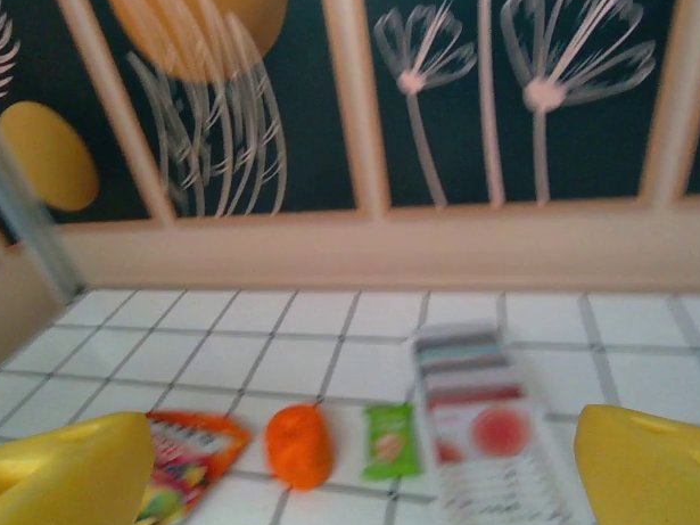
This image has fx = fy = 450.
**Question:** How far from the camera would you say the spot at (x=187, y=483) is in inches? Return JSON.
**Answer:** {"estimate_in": 15.6}

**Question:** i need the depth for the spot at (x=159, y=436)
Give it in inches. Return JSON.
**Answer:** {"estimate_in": 17.1}

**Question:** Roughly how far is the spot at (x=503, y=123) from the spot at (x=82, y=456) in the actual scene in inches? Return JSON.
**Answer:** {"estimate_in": 21.5}

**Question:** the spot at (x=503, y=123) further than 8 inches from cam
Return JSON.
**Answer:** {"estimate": true}

